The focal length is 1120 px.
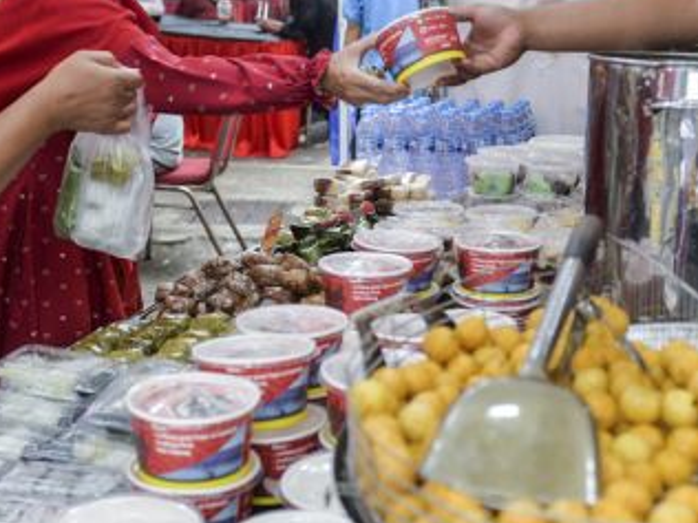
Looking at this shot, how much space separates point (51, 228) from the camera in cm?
274

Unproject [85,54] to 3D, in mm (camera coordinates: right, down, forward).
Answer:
(-429, -342, 1886)

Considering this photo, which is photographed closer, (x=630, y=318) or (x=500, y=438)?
(x=500, y=438)

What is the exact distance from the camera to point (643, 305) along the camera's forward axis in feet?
4.84

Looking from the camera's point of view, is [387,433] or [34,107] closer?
[387,433]

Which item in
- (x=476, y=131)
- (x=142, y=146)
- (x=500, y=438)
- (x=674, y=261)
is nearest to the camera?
(x=500, y=438)

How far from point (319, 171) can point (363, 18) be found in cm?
238

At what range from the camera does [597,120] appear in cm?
185

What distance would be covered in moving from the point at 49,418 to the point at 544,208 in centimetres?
149

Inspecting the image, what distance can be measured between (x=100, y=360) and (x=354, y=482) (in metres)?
1.01

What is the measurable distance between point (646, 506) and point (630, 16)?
4.97ft

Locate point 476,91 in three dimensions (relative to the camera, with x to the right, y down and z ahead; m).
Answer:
(0.43, -0.57, 3.71)

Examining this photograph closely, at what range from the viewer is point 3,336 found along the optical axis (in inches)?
111

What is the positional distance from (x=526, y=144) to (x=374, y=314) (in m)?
2.07

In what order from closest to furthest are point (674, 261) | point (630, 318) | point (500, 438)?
point (500, 438) < point (630, 318) < point (674, 261)

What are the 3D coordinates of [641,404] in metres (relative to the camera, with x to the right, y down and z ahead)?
(0.30, 0.15, 1.12)

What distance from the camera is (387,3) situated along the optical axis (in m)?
6.24

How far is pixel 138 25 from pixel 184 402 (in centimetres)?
153

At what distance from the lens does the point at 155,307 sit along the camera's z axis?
2.49 metres

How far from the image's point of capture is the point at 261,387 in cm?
154

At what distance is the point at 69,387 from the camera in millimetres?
1865

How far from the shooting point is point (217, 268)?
261 cm

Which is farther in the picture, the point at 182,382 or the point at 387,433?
the point at 182,382
